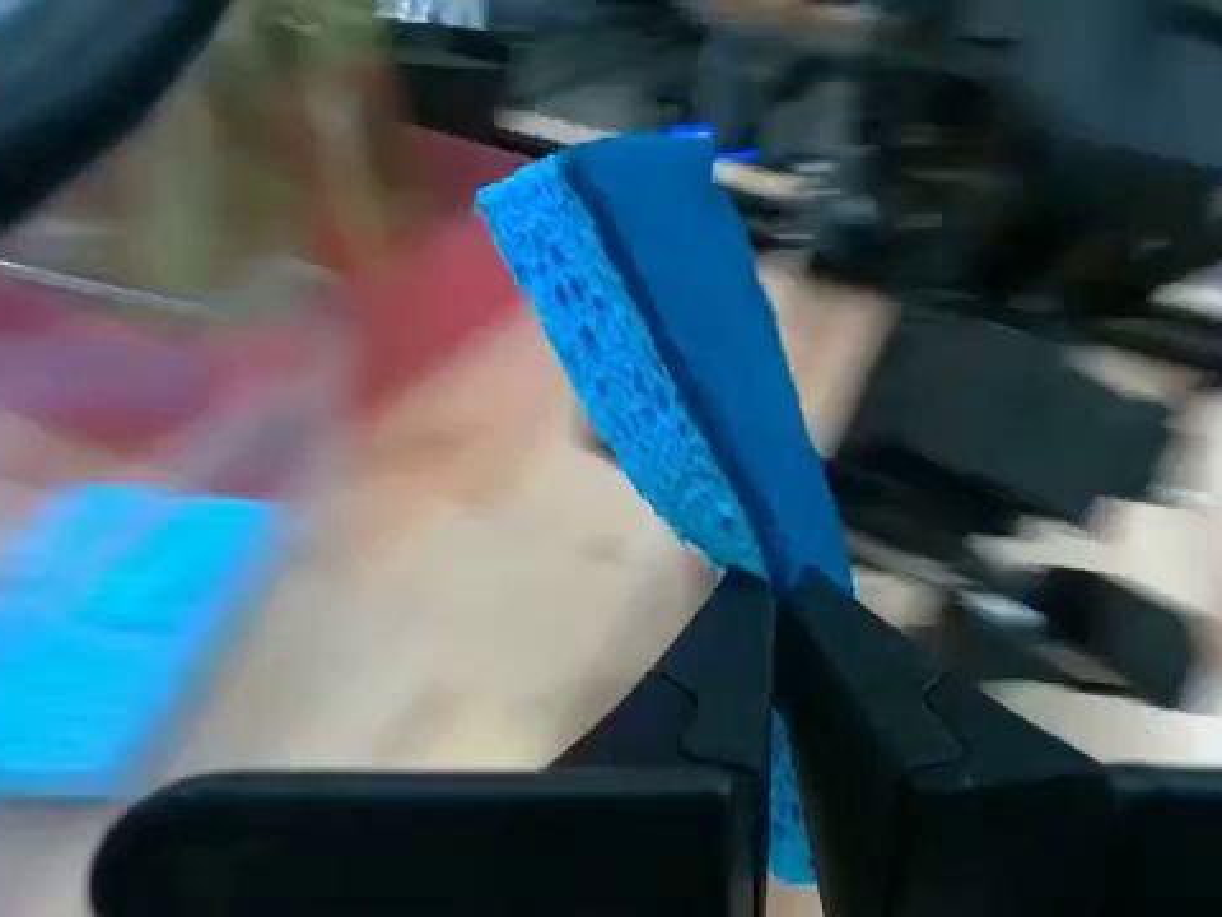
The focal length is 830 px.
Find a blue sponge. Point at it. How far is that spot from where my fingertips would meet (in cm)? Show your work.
Where the fingertips would meet: at (779, 610), depth ≈ 11.0 cm
Blue sponge: at (622, 238), depth ≈ 9.1 cm
Forward = object depth - fingertip depth = 9.1 - 11.0 = -1.9 cm
Right of the fingertips ≈ -1.9 cm
Down from the fingertips ≈ -4.4 cm
Total distance = √(forward² + right² + down²) = √((-1.9)² + (-1.9)² + (-4.4)²) = 5.2 cm
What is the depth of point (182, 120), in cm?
27.4
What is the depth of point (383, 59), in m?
0.324
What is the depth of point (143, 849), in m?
0.036
